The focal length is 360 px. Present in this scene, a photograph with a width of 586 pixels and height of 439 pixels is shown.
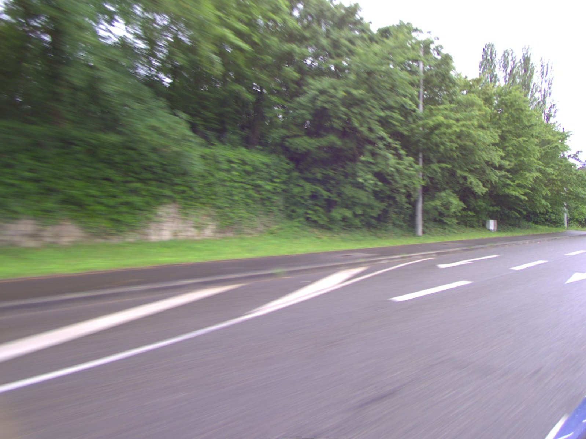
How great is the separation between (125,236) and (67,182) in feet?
8.50

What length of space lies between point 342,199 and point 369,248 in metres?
5.33

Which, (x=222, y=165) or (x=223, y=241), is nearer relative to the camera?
(x=223, y=241)

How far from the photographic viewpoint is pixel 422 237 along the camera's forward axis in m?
20.6

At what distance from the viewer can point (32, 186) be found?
11.8 meters

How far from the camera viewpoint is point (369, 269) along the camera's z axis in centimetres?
1027

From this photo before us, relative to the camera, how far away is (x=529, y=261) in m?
11.7

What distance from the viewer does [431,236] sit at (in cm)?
2130

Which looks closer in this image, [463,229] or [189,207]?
[189,207]

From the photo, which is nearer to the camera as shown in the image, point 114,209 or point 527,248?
point 114,209

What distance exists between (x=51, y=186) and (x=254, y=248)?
22.8 ft

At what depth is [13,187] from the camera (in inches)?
456

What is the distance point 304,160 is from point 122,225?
10.1 meters

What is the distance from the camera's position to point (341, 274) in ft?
30.3

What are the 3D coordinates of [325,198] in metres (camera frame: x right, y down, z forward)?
(1.80, -1.11, 20.07)

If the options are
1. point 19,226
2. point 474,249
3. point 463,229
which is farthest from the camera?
point 463,229

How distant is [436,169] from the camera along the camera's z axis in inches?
894

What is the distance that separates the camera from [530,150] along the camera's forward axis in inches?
1058

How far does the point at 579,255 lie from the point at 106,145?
1797 centimetres

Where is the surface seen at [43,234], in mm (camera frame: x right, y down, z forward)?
(-8198, 479, 12294)

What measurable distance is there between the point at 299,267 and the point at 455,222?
69.7ft

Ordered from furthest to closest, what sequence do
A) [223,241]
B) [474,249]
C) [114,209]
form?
[474,249], [223,241], [114,209]

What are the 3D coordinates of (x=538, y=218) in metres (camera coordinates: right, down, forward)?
(29.02, -0.12, 41.90)
